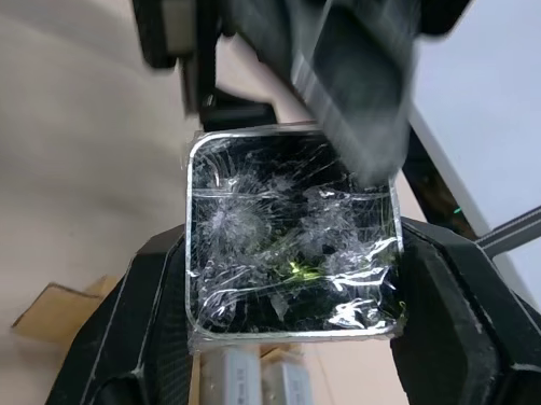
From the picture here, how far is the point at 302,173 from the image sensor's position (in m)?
0.091

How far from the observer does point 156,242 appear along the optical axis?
85 mm

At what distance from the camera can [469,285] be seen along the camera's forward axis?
0.068 m

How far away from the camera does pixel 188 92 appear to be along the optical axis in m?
0.134

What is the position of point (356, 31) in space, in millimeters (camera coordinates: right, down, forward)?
(15, -30, 75)

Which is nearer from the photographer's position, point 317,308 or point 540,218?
point 317,308

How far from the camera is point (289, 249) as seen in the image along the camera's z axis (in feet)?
0.281

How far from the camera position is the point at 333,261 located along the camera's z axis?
0.085 meters

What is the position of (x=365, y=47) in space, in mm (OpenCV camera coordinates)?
(17, -27, 75)

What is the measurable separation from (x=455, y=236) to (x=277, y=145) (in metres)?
0.040

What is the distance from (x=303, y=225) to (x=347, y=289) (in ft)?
0.050

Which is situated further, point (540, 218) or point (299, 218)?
point (540, 218)

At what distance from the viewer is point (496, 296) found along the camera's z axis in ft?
0.218

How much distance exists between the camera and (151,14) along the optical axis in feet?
0.359

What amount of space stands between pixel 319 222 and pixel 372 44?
35 mm

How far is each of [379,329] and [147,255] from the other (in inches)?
1.83

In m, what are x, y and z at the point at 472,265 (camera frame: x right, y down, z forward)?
(0.034, 0.011, 0.074)

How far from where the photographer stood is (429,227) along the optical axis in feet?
0.297

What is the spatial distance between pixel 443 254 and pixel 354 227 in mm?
18

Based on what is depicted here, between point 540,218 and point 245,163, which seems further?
point 540,218
